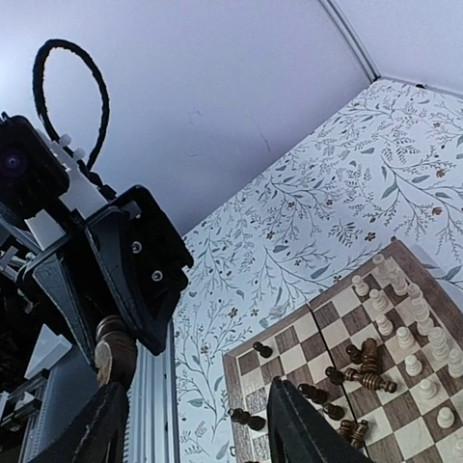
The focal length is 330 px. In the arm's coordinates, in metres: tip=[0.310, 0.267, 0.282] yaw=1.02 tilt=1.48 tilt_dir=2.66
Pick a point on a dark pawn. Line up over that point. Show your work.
Dark pawn: at (264, 351)
Where the gripper would land: below the picture
Gap right in the picture ≈ -0.082 m
Gap up in the picture ≈ 0.193 m
Picture right, in the arm's axes = (cos(yaw), sin(yaw)) = (cos(1.02), sin(1.02)) = (0.523, 0.852)
Picture up, in the arm's axes = (-sin(yaw), cos(yaw)) = (-0.852, 0.523)
Move = gap right * picture right + gap up * picture up = -0.082 * (0.523, 0.852) + 0.193 * (-0.852, 0.523) = (-0.207, 0.031) m
New position = tip + move = (0.310, 0.267) + (-0.207, 0.031) = (0.103, 0.298) m
Length of the move = sqrt((-0.207)^2 + 0.031^2) = 0.209 m
Lined up to begin with (within 0.02 m)? 0.209 >= 0.02, so no
